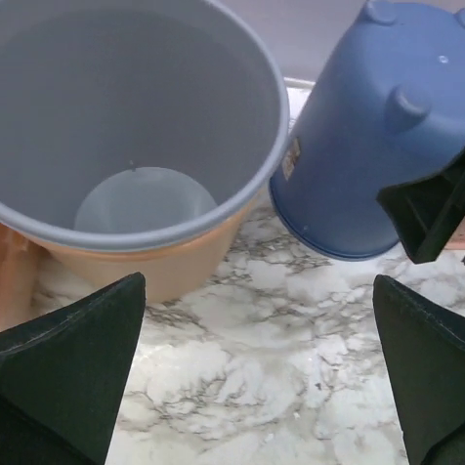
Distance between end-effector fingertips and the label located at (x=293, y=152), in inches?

About 14.9 inches.

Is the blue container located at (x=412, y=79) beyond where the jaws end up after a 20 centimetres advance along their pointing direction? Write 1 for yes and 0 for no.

1

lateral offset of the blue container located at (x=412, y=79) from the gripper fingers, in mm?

Right by 134 millimetres.

